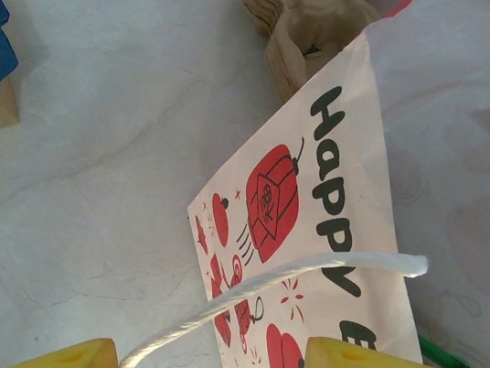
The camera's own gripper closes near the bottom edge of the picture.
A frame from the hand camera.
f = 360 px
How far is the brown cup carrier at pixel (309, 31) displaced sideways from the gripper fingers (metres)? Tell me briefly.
0.098 metres to the right, roughly.
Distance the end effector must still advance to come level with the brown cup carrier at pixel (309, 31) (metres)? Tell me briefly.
Looks like 0.321 metres.
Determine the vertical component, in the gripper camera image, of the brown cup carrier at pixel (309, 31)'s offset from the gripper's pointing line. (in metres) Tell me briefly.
About 0.086 metres up.
